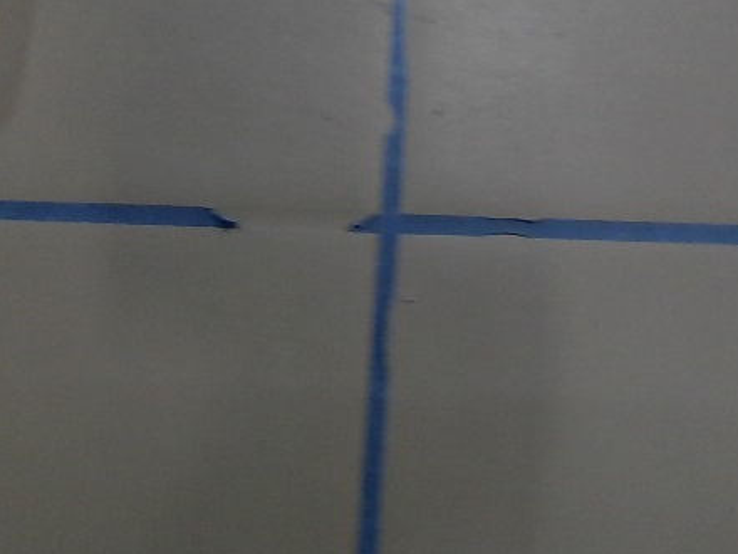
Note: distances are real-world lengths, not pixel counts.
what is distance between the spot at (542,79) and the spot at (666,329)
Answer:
Approx. 13.7 centimetres.
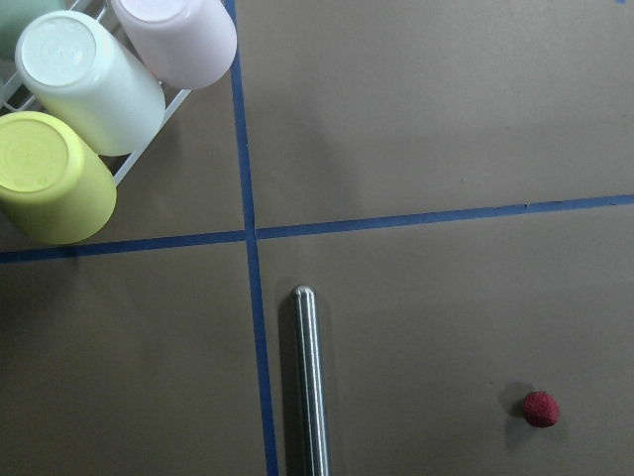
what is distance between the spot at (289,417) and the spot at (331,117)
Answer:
Approx. 27.7 centimetres.
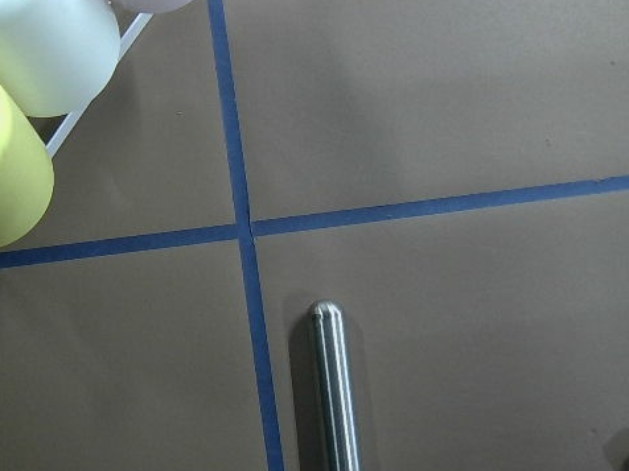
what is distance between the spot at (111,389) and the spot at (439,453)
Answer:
Approx. 20.7 centimetres.
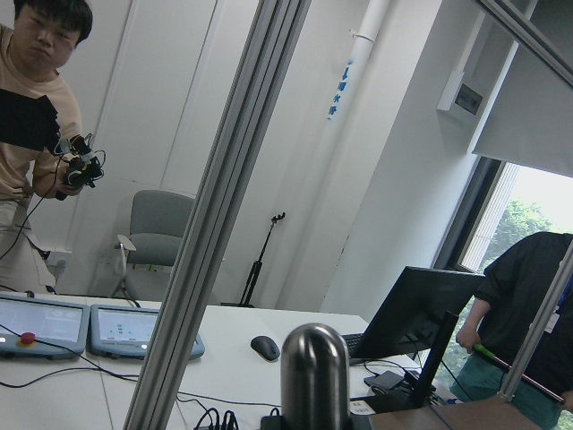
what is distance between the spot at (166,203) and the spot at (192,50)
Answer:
Approx. 89.6 centimetres.
